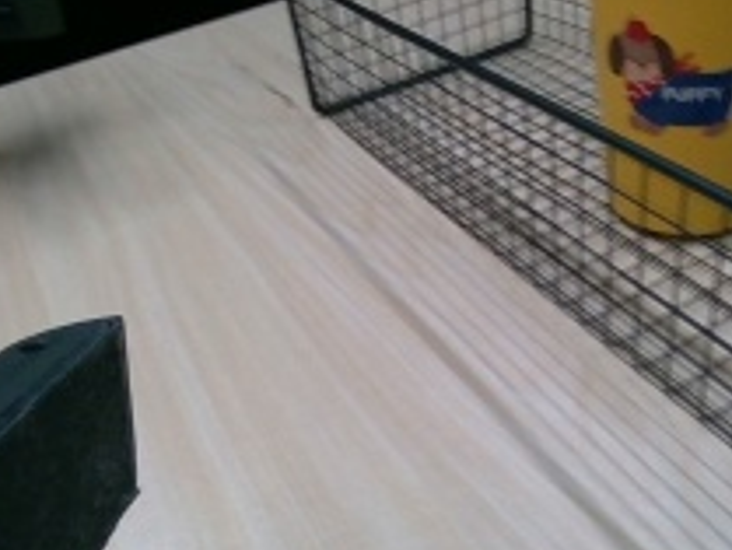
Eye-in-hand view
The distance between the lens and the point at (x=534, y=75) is 42.0 cm.
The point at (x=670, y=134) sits 24.9 cm from the camera.
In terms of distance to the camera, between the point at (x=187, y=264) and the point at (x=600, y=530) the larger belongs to the point at (x=187, y=264).
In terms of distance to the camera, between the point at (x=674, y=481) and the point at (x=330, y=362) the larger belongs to the point at (x=330, y=362).
